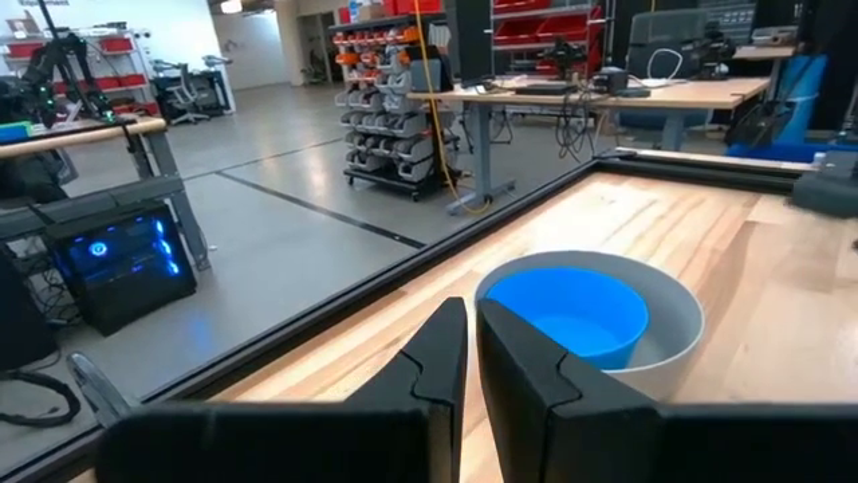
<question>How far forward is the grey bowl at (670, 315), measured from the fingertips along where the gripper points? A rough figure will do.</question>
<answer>20 centimeters forward.</answer>
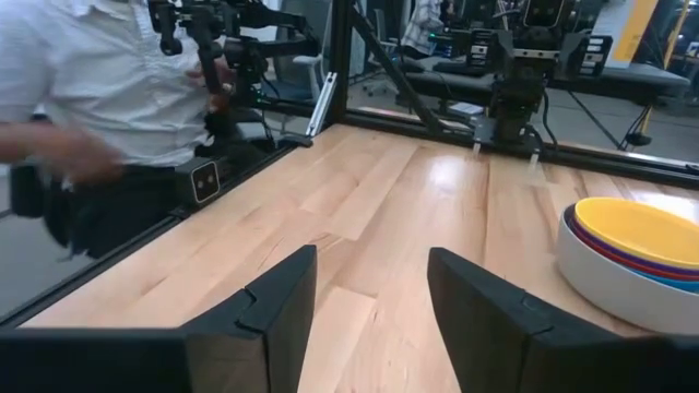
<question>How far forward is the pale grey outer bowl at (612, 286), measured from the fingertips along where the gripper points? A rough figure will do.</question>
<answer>17 centimeters forward.</answer>
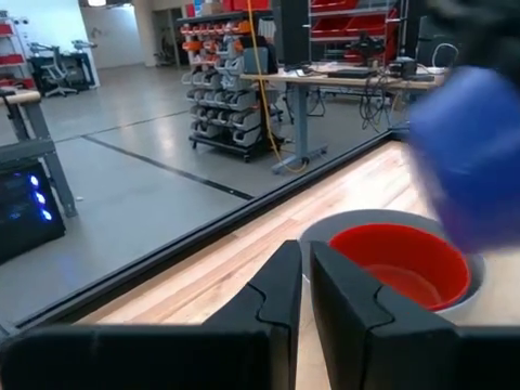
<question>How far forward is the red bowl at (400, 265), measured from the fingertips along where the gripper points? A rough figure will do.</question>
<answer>20 centimeters forward.</answer>
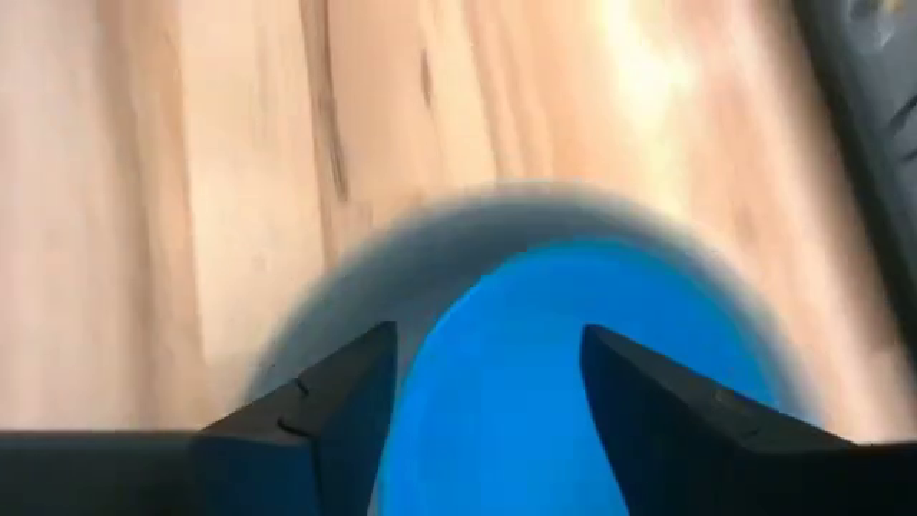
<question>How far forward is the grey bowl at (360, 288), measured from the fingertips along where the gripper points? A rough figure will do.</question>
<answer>6 centimeters forward.</answer>
